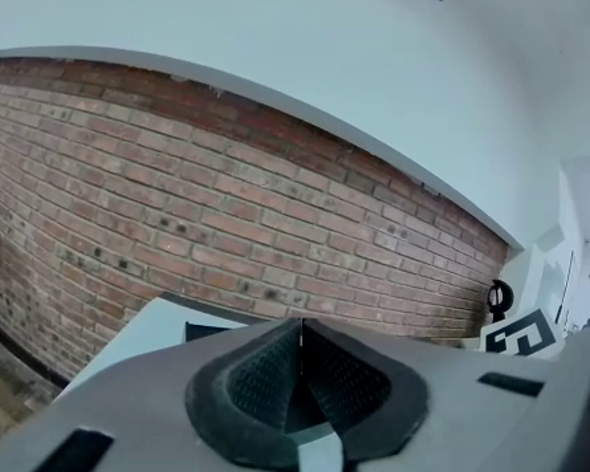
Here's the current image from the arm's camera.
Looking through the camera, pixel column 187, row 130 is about 54.0 centimeters away.
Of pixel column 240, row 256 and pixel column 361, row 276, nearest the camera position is pixel column 240, row 256.
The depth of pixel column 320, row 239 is 67.5 centimeters.
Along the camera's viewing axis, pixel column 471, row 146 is 65.3 centimeters out.
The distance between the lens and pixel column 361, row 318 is 74.6 centimeters.
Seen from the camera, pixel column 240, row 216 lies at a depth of 60.8 centimeters.
